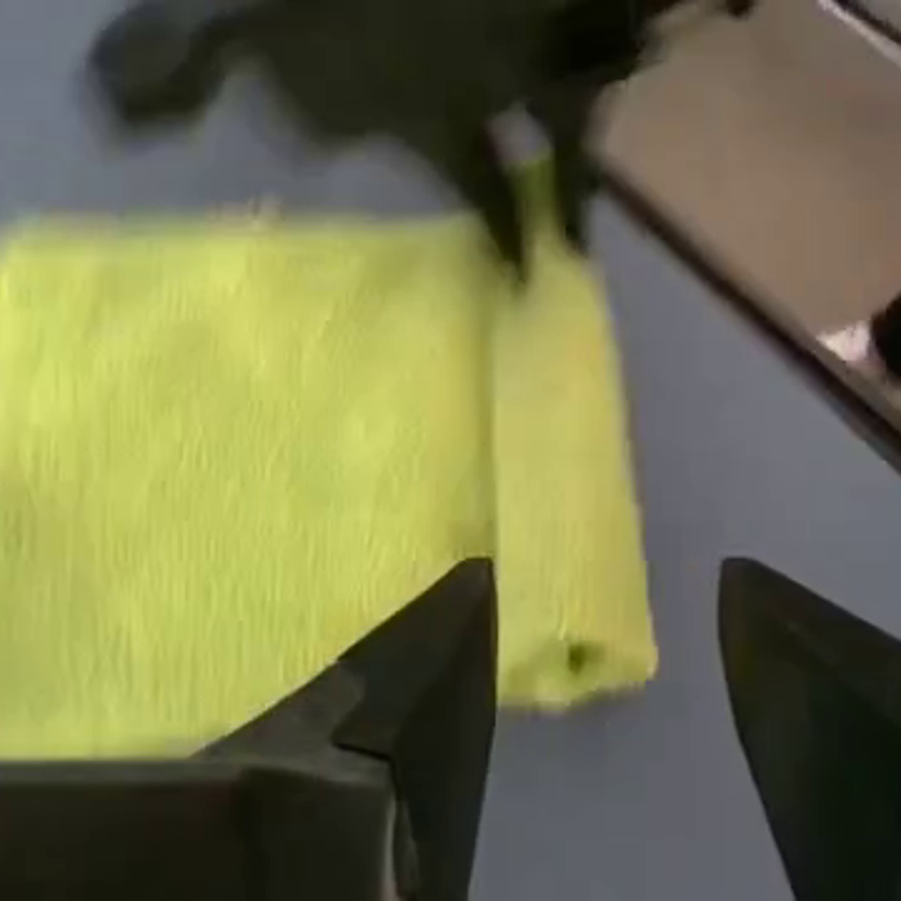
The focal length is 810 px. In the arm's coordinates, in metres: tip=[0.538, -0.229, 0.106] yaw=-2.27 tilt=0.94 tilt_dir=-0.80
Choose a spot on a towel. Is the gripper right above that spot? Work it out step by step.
Towel: pixel (301, 414)
Spot straight below the gripper: (525, 760)
Offset right in the image ~ -0.064 m
Offset up in the image ~ 0.089 m
Image right, in the arm's axes = (cos(yaw), sin(yaw)) = (cos(-2.27), sin(-2.27)) = (-0.644, -0.765)
Image up, in the arm's axes = (-sin(yaw), cos(yaw)) = (0.765, -0.644)
Move = offset right * image right + offset up * image up = -0.064 * (-0.644, -0.765) + 0.089 * (0.765, -0.644) = (0.109, -0.008) m
New position = tip + move = (0.538, -0.229) + (0.109, -0.008) = (0.647, -0.237) m
Distance to move = sqrt(0.109**2 + (-0.008)**2) = 0.109 m
Lined up (within 0.02 m)? 0.109 >= 0.02, so no
